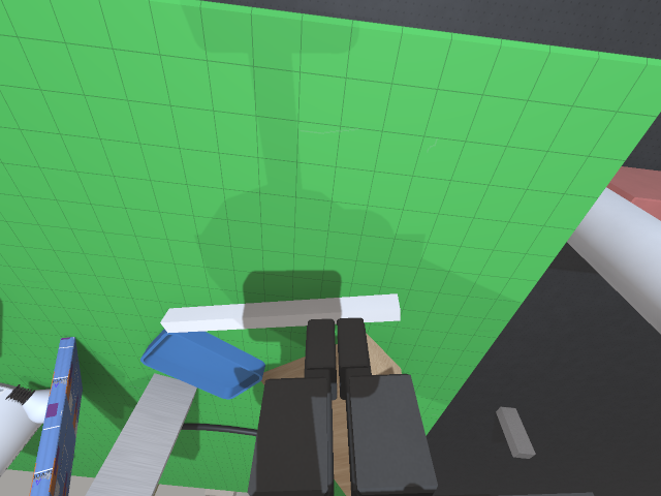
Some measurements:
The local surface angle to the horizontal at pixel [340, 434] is 90°.
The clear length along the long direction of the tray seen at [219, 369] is 3.1in.
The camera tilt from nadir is 37°.
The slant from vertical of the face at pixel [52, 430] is 0°.
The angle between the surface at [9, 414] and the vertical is 0°.
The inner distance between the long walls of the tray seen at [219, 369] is 2.1in.
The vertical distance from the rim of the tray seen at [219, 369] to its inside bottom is 0.4in.
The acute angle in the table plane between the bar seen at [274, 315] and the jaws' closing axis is 6°.
